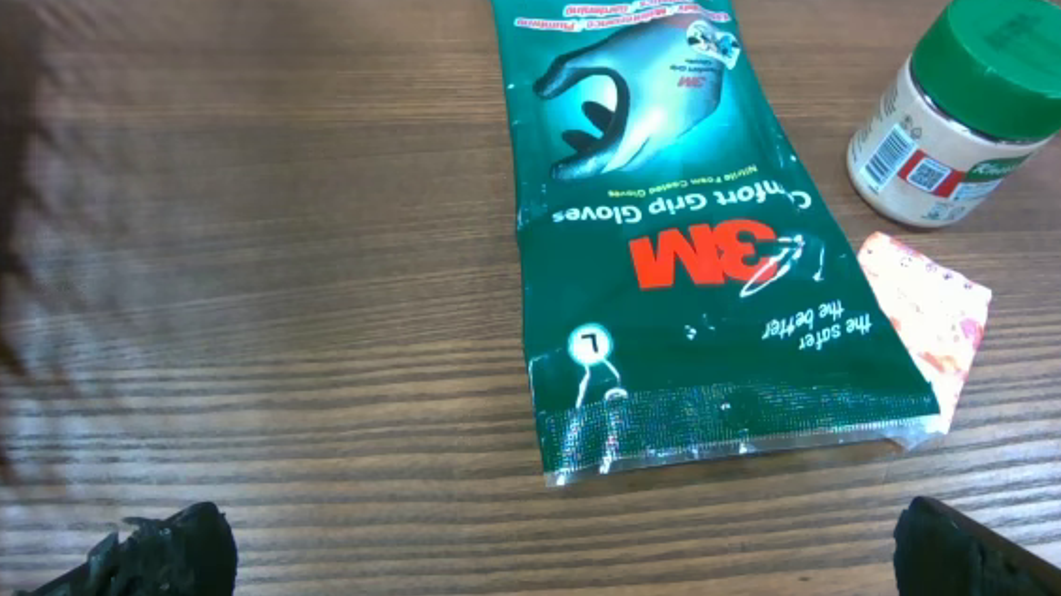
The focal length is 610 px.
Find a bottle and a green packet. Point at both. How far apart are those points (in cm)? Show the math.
Bottle: pixel (1005, 66), depth ≈ 23.1 cm
Green packet: pixel (713, 348), depth ≈ 22.0 cm
Gap across the image ≈ 15.7 cm
Depth gap = 23.1 − 22.0 = 1.1 cm
Distance = √(gap across the image² + depth gap²) = √(15.7² + 1.1²) = 15.7 cm
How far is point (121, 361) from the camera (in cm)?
22.3
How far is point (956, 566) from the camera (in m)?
0.082
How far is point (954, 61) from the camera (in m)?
0.238
